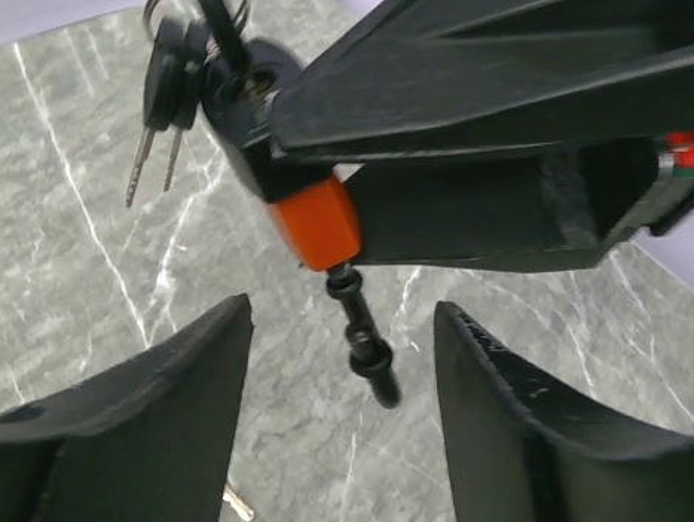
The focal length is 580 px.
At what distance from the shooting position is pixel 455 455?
0.358ft

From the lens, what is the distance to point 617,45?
106mm

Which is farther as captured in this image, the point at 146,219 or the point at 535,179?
the point at 146,219

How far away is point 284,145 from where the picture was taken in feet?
0.35

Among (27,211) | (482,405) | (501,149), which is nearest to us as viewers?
(482,405)

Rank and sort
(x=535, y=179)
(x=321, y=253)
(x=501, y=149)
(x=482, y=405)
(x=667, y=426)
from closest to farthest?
(x=482, y=405) → (x=501, y=149) → (x=321, y=253) → (x=535, y=179) → (x=667, y=426)

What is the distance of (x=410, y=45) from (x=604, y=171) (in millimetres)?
65

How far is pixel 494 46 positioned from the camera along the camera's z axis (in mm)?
108

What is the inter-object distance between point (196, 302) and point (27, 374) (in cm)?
11.1

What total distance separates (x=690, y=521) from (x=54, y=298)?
0.41 metres

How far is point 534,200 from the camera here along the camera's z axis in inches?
6.06

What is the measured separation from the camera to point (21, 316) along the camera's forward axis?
0.38 m

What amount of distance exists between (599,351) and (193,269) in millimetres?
329

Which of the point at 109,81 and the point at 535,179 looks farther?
the point at 109,81

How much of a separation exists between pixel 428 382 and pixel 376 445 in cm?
6.2

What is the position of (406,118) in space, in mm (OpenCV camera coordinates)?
(11, -26, 104)

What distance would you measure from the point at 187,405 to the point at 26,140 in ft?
1.42

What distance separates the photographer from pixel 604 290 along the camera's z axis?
0.51 m

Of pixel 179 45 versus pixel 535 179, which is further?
pixel 535 179

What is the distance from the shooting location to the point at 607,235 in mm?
147

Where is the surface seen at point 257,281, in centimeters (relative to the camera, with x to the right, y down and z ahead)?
(-6.5, 1.5, 43.2)

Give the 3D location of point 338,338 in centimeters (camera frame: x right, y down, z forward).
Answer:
(-0.6, 5.5, 42.2)

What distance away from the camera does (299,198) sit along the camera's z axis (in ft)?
0.41
